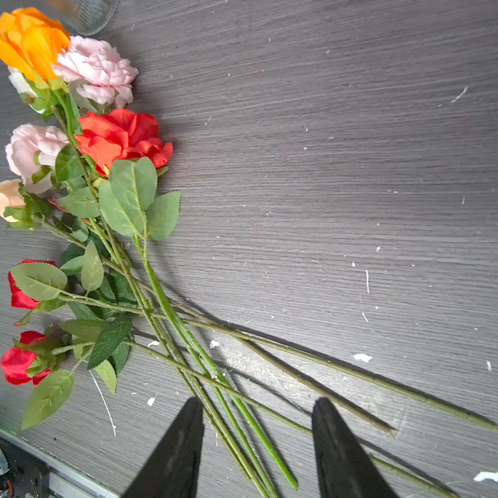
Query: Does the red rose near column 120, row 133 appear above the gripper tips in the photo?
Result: yes
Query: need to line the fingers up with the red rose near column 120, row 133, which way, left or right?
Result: left
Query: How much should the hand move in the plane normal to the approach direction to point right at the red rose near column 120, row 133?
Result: 11.9 cm to the left, 6.5 cm up
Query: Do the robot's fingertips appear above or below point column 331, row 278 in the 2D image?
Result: below
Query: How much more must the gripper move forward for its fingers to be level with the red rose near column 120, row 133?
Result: 19.9 cm
